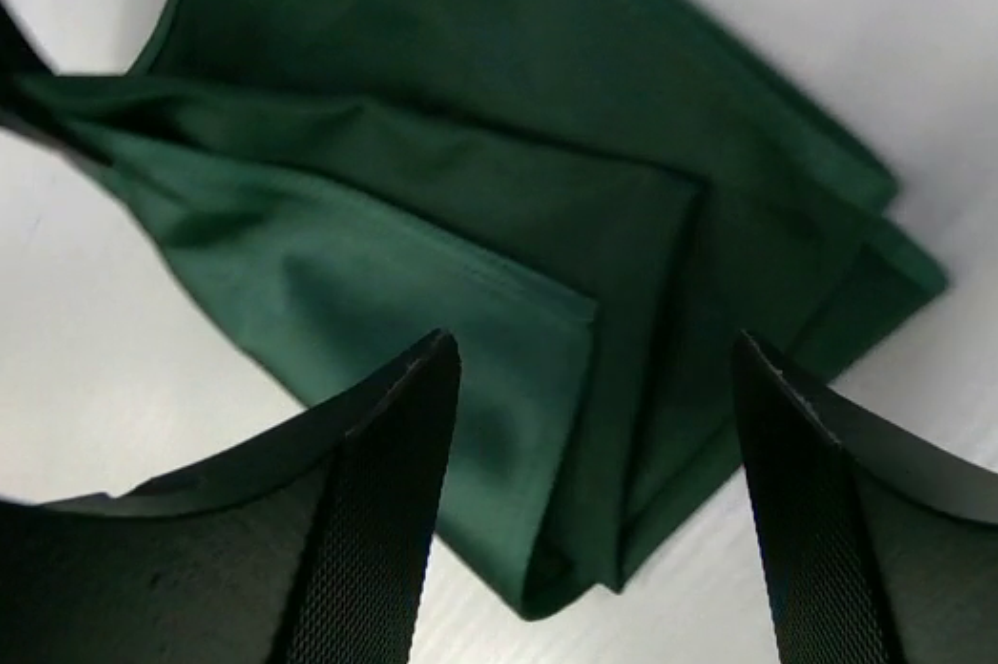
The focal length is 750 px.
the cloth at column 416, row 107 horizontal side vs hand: Left
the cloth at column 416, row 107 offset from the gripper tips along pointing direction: 0.099 m
